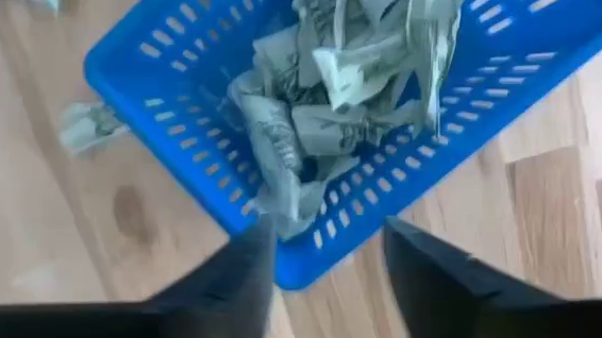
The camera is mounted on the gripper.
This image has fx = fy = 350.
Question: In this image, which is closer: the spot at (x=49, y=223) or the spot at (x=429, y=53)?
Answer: the spot at (x=429, y=53)

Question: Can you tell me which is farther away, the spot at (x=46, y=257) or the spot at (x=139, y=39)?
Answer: the spot at (x=46, y=257)

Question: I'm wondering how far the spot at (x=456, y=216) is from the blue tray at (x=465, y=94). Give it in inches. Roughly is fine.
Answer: 3 in

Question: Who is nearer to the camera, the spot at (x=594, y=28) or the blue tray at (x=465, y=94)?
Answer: the spot at (x=594, y=28)

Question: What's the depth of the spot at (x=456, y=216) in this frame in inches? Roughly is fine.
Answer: 7 in

